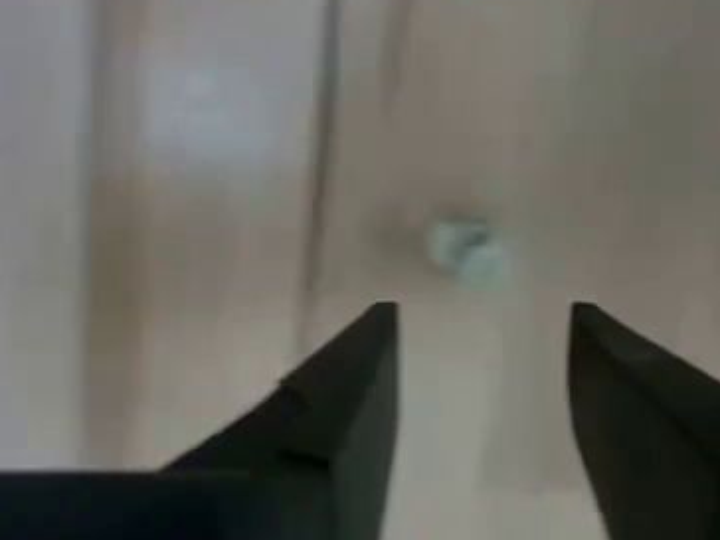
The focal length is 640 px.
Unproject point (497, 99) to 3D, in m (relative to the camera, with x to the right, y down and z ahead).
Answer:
(0.029, -0.035, 0.130)

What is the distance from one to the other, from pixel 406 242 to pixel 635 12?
2.70 inches

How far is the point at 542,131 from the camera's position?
132 mm

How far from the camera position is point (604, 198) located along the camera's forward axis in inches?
5.35

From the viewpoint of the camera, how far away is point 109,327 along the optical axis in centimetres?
13.9

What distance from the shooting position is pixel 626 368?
7.9 centimetres

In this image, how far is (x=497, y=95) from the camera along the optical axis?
0.425ft

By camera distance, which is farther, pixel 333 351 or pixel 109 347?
pixel 109 347

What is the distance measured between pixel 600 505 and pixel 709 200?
81 mm

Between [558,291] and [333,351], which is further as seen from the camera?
[558,291]

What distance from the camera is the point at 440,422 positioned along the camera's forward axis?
0.15 m

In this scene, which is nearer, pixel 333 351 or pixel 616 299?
pixel 333 351

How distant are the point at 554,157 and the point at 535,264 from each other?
0.078 feet

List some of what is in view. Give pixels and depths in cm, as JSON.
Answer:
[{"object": "pale trinket", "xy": [461, 250], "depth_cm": 13.8}]

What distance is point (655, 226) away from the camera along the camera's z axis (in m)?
0.14

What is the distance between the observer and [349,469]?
0.07 m

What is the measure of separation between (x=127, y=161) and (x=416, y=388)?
7.7cm

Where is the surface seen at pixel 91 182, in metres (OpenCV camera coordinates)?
(-0.052, -0.017, 0.132)
